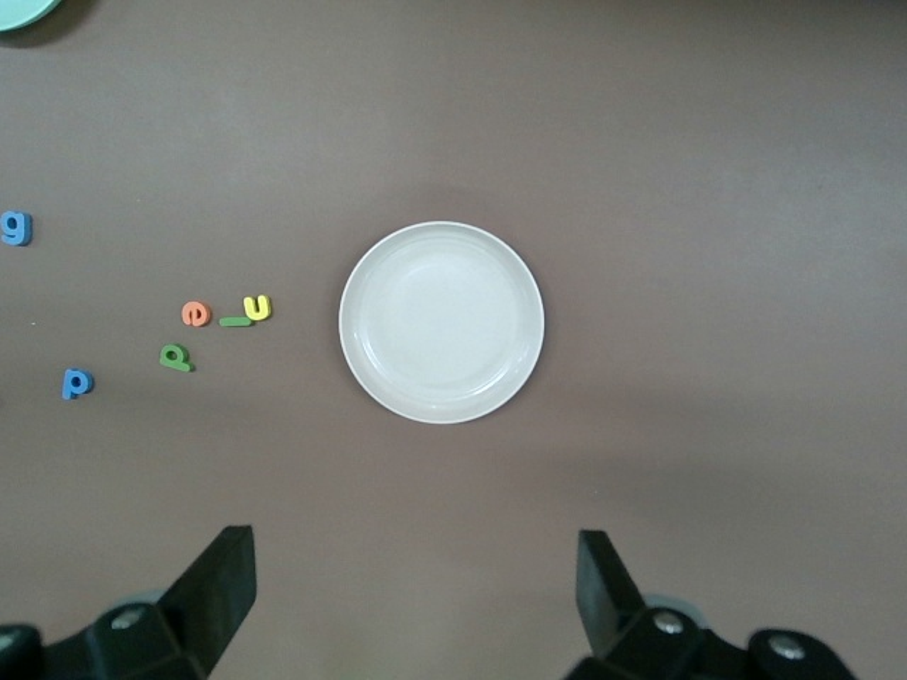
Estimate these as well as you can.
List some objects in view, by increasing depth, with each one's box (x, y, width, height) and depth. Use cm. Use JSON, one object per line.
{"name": "blue letter", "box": [0, 211, 33, 35], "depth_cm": 54.8}
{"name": "orange letter", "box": [181, 300, 30, 27], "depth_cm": 55.4}
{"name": "white plate", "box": [339, 222, 205, 202], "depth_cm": 55.5}
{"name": "blue letter", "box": [62, 368, 32, 32], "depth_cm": 57.4}

